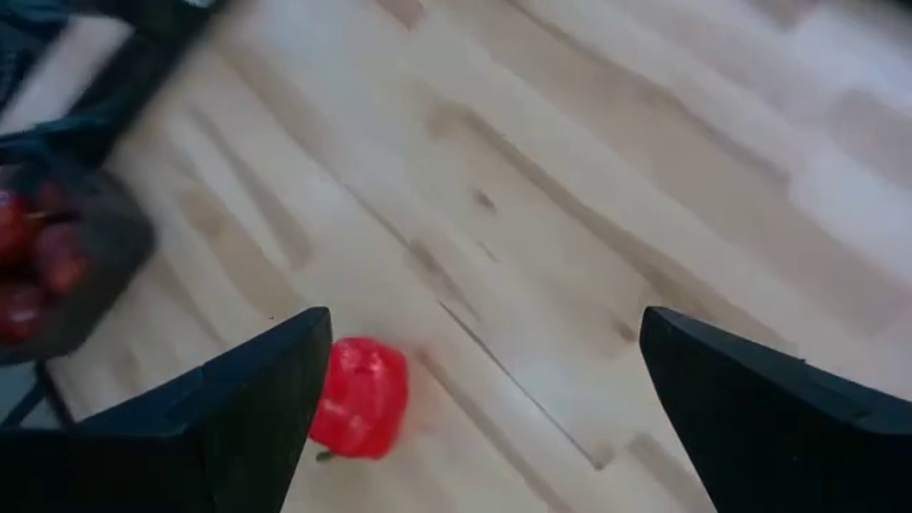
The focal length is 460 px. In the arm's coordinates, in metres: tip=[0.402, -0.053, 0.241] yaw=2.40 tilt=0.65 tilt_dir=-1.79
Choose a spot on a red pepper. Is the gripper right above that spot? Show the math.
Red pepper: pixel (365, 389)
Going straight down, the gripper lands at: (589, 343)
Offset right in the image ~ -0.143 m
Offset up in the image ~ -0.032 m
Image right, in the arm's axes = (cos(yaw), sin(yaw)) = (cos(2.40), sin(2.40)) = (-0.737, 0.675)
Image up, in the arm's axes = (-sin(yaw), cos(yaw)) = (-0.675, -0.737)
Move = offset right * image right + offset up * image up = -0.143 * (-0.737, 0.675) + (-0.032) * (-0.675, -0.737) = (0.127, -0.073) m
Goal = tip + move = (0.402, -0.053) + (0.127, -0.073) = (0.529, -0.126) m
Distance to move = sqrt(0.127**2 + (-0.073)**2) = 0.146 m
Lined up (within 0.02 m)? 0.146 >= 0.02, so no
